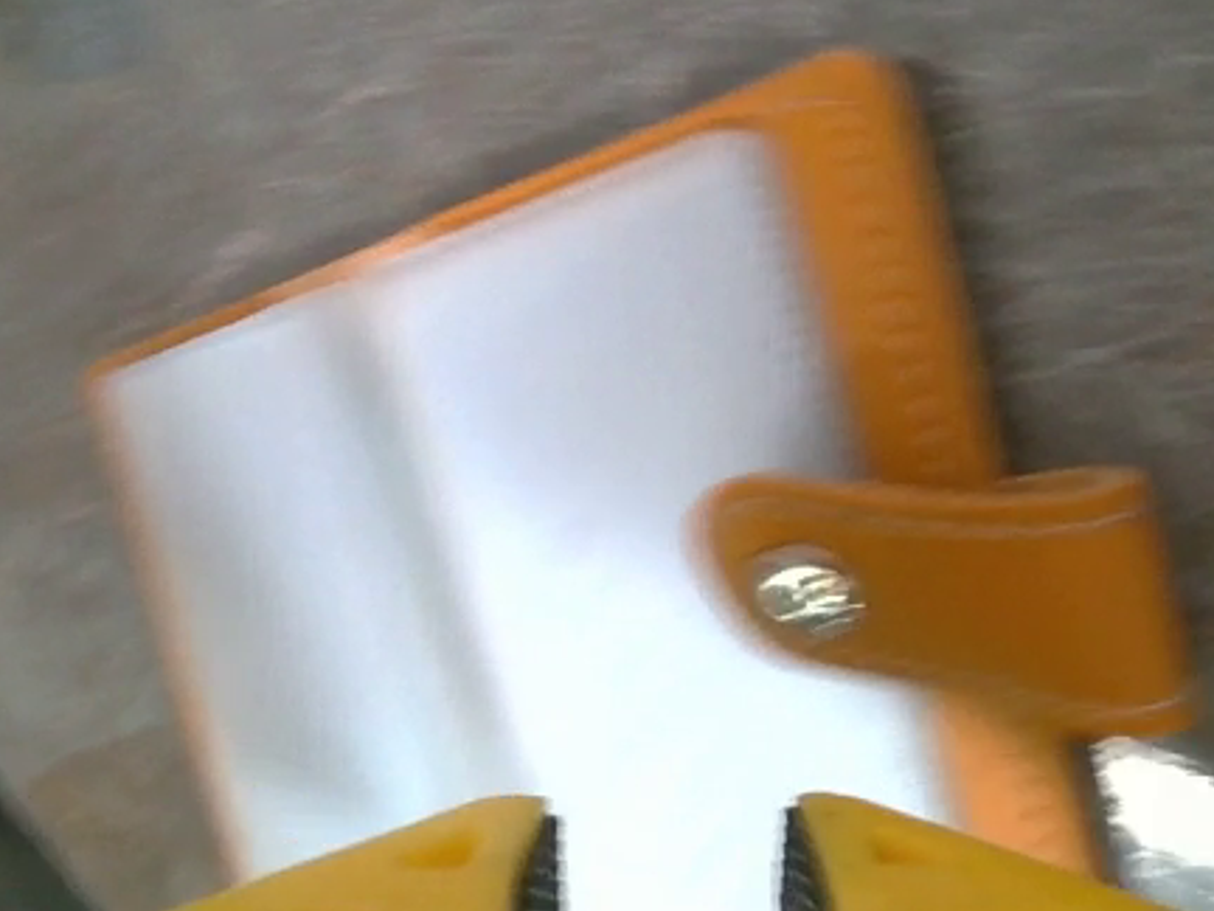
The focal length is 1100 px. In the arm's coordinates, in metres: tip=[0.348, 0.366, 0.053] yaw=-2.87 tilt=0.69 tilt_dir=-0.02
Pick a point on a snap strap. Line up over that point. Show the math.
Snap strap: at (954, 586)
Spot straight below the gripper: (812, 732)
Offset right in the picture ≈ 0.017 m
Offset up in the picture ≈ 0.022 m
Picture right, in the arm's axes = (cos(yaw), sin(yaw)) = (cos(-2.87), sin(-2.87)) = (-0.963, -0.268)
Picture up, in the arm's axes = (-sin(yaw), cos(yaw)) = (0.268, -0.963)
Move = offset right * picture right + offset up * picture up = 0.017 * (-0.963, -0.268) + 0.022 * (0.268, -0.963) = (-0.010, -0.026) m
New position = tip + move = (0.348, 0.366) + (-0.010, -0.026) = (0.338, 0.340) m
Length of the move = sqrt((-0.010)^2 + (-0.026)^2) = 0.028 m
Lined up to begin with (within 0.02 m)? 0.028 >= 0.02, so no
